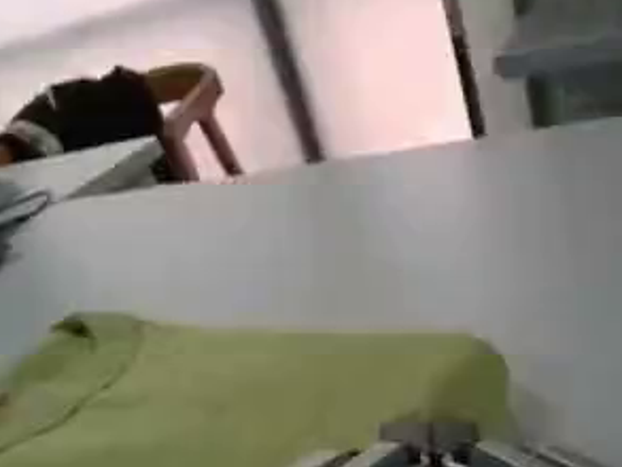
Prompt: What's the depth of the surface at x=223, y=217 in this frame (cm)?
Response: 58.2 cm

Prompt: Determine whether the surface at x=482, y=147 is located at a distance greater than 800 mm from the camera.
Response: No

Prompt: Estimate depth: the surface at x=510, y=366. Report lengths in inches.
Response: 11.1 in

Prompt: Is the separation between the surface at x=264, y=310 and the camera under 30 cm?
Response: No

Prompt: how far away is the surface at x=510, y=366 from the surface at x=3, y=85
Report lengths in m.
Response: 2.428 m

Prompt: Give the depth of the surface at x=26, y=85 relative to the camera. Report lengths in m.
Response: 2.373 m

